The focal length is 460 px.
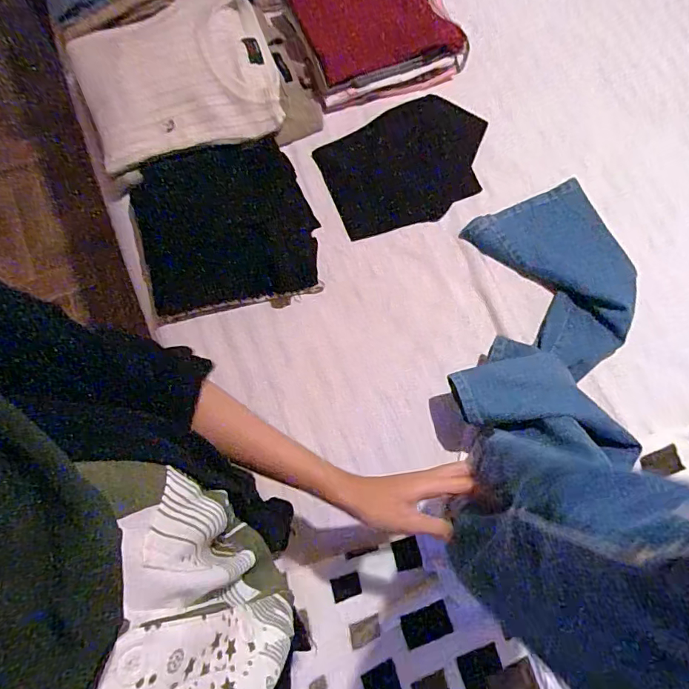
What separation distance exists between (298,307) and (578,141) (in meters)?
0.555

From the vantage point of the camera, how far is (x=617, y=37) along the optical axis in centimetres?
81.6

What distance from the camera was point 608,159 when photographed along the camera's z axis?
0.773 meters

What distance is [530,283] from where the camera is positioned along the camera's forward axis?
2.203 feet

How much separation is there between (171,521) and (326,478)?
0.199 meters

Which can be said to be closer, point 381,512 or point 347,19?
point 381,512

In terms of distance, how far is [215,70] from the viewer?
668mm

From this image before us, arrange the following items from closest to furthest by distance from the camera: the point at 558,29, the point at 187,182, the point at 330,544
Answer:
the point at 330,544 → the point at 187,182 → the point at 558,29

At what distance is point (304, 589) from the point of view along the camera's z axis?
54.7 centimetres

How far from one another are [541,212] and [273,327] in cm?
43.4

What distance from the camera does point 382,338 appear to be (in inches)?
25.50

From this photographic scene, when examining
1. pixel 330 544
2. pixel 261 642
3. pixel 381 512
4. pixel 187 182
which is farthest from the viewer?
pixel 187 182

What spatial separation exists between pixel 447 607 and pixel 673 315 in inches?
21.06

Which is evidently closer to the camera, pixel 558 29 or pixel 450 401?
pixel 450 401

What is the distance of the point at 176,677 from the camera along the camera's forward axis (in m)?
0.220

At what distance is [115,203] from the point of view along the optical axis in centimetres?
69.9

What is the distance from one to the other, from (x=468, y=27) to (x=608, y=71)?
0.264 m

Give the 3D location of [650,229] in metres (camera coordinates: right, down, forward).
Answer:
(0.486, -0.183, 0.732)

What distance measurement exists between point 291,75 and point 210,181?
0.216 m

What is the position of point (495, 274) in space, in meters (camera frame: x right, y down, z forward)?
(0.222, -0.103, 0.678)

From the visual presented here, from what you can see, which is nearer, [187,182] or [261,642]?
[261,642]

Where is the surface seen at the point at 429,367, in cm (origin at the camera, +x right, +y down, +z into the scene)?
(11.8, 3.1, 64.0)

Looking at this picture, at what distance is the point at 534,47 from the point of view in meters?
0.787
